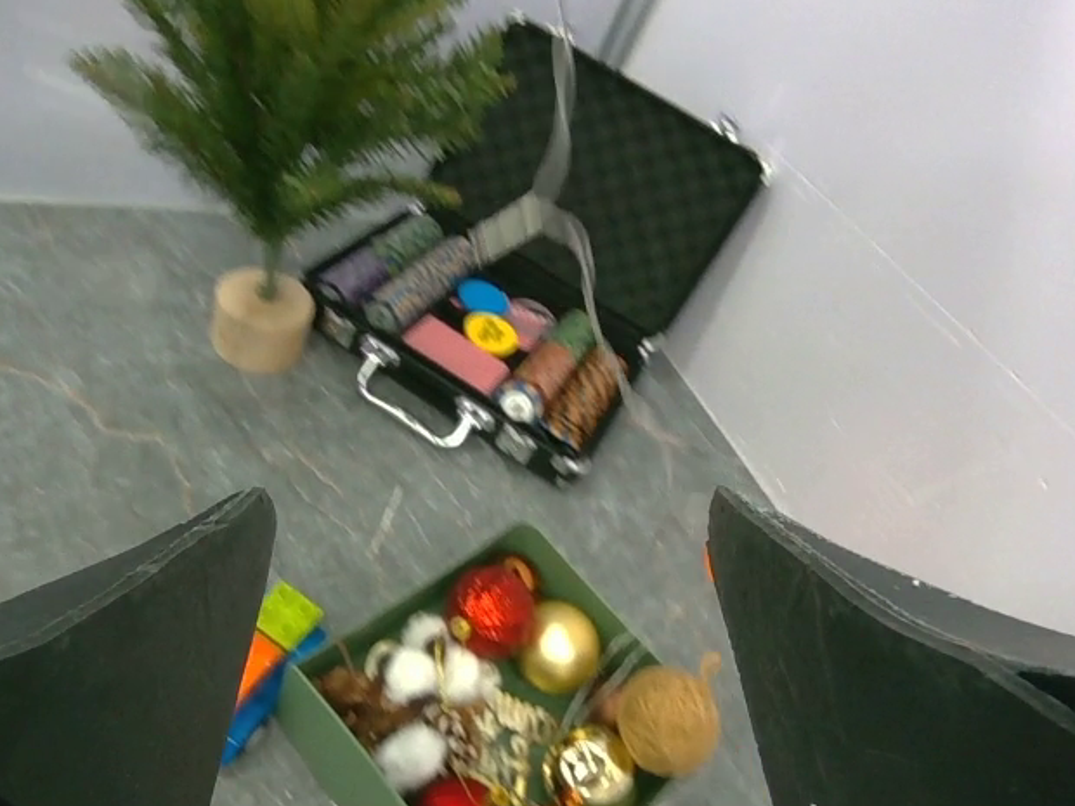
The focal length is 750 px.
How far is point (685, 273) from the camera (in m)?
0.742
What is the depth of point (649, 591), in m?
0.594
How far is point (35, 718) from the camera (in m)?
0.074
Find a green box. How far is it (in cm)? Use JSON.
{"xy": [338, 761], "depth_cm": 39.0}
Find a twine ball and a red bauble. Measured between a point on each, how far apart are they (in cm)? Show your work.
Twine ball: pixel (664, 709), depth ≈ 42.0 cm
Red bauble: pixel (491, 602), depth ≈ 44.9 cm
Difference across the image ≈ 11.2 cm
Depth difference = 44.9 - 42.0 = 2.9 cm
Straight-line distance = √(difference across the image² + depth difference²) = √(11.2² + 2.9²) = 11.6 cm
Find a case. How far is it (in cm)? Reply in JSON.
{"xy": [664, 181], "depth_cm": 72.5}
